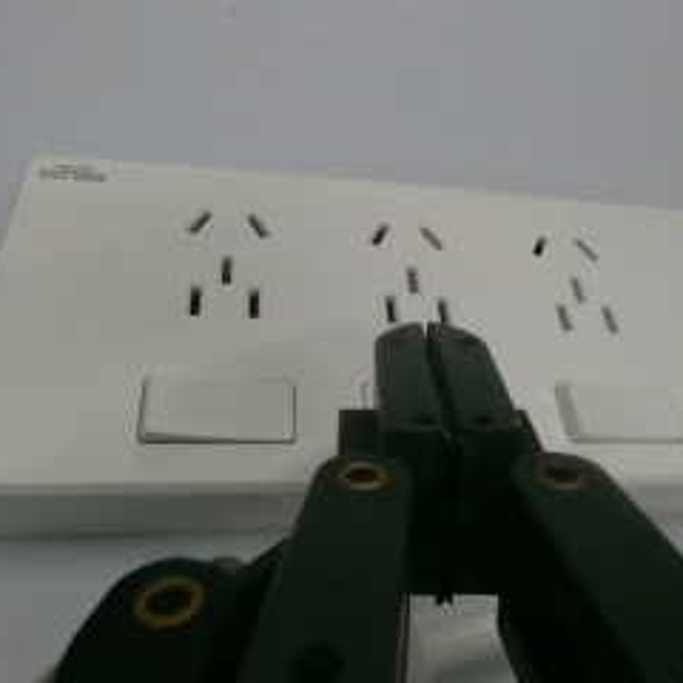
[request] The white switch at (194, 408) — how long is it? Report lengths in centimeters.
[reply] approx. 2.8 centimetres
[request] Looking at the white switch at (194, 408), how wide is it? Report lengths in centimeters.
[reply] approx. 1.3 centimetres
